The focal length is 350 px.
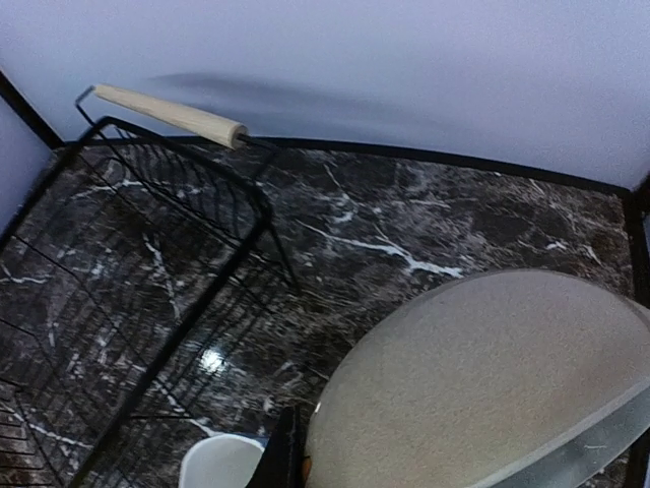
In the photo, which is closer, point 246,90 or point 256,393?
point 256,393

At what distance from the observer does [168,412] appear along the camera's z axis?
13.02 inches

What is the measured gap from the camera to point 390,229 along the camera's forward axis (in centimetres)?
38.5

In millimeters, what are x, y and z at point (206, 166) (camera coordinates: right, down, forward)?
(-92, -66, 281)

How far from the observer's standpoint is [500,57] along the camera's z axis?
11.54 inches

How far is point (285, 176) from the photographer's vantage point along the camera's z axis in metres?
0.452

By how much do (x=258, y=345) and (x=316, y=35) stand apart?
13.52 inches

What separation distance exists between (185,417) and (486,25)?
510 mm

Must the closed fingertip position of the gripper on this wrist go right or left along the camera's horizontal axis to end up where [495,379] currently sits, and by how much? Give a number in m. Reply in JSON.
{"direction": "right", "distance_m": 0.034}

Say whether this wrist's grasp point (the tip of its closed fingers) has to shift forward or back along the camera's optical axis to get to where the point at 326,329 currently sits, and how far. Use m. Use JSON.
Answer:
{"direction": "forward", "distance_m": 0.252}

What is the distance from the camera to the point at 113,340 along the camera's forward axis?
38.6cm

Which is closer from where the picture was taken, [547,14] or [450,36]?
[547,14]

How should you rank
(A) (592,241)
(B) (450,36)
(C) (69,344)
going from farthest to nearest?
(C) (69,344)
(A) (592,241)
(B) (450,36)

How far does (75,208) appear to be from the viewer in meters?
0.525

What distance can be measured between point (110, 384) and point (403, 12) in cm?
53.6

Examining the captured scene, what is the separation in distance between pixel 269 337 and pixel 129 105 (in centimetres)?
27.2

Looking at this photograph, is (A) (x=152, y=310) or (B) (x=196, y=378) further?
(A) (x=152, y=310)

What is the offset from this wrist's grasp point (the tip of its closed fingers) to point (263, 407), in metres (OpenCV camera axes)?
(-0.052, 0.110, 0.226)

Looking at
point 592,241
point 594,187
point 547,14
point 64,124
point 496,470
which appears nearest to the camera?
point 496,470

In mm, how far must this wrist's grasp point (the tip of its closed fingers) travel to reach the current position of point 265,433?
255

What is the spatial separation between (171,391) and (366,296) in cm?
24.0

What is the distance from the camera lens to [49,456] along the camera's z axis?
0.318m

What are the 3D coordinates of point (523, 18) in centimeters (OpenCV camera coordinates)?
(20.0, -21.7, 24.5)

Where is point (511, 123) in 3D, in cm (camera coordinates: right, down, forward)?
(23.9, -14.8, 36.2)

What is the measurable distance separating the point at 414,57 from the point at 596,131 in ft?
0.805

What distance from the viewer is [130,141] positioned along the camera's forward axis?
1.895 ft

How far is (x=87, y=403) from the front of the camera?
13.78 inches
